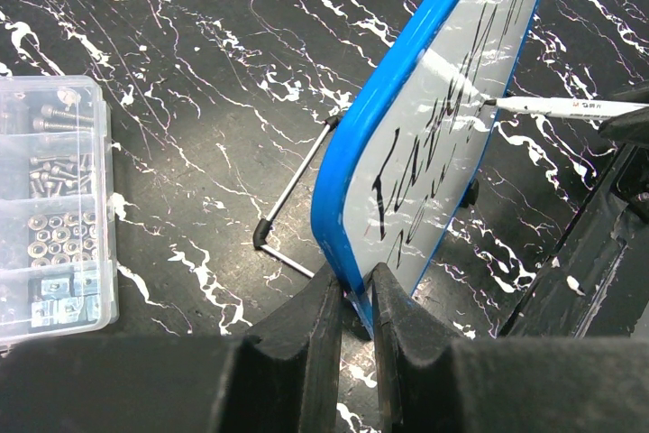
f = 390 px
<question>Which side of the white marker at (553, 107) do I put my fingers on to slide it closer to the gripper, right or left, in the camera view?</question>
<answer>right</answer>
<question>Sorting the image centre and the white marker at (553, 107) by x descending, which comes first, the object or the centre?</question>
<answer>the object</answer>
